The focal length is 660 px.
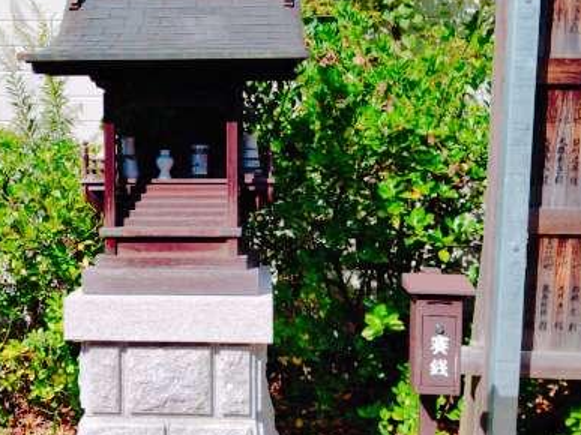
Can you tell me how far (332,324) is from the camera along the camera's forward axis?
194 inches

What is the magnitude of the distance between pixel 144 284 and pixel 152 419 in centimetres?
76

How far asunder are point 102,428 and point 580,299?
2.61 meters

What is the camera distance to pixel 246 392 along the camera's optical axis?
365cm

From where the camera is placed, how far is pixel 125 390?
3.60 metres

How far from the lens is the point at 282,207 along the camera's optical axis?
4.74 metres

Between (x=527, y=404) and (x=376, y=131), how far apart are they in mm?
2142

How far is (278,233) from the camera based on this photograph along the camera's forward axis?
5092mm

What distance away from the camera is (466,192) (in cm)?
467

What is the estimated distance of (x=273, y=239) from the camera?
504 cm

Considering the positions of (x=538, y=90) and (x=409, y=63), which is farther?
(x=409, y=63)

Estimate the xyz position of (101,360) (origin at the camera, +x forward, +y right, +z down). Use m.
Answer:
(3.55, -1.03, 0.78)

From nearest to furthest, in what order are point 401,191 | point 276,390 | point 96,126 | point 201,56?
point 201,56
point 401,191
point 276,390
point 96,126

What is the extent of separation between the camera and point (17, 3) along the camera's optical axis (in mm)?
6861

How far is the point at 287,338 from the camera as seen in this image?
4.79 m

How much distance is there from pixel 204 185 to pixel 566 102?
1.91 metres

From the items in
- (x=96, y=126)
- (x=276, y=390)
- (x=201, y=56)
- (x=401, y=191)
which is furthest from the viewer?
(x=96, y=126)

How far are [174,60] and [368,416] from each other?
9.35ft

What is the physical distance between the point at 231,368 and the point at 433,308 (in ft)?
3.63

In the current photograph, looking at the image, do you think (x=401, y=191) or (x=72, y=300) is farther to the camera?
(x=401, y=191)

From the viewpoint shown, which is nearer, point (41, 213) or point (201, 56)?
point (201, 56)

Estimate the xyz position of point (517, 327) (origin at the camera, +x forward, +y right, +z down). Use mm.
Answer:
(3489, 1129, 553)

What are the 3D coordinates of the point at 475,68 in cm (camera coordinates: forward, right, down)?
(476, 127, -104)
